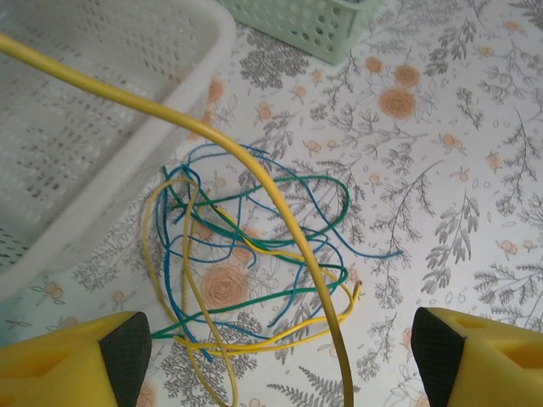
Is the teal basket at x=325, y=29 sitting left or right of the fingertips?
=> right
The flower-printed table cover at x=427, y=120 right of the gripper? Return a boolean.
=> True
How far are the fingers' ends from the white basket at x=80, y=153, in meters? Digits only.
=> 0.305
How big a vertical shift, in the gripper frame, aims the gripper at the teal basket at x=325, y=29, in meters? Digits only. Positive means down.
=> -0.086
Give me the range from the camera to the teal basket at x=325, y=29. I need it in meters. Digits only.
=> 0.329
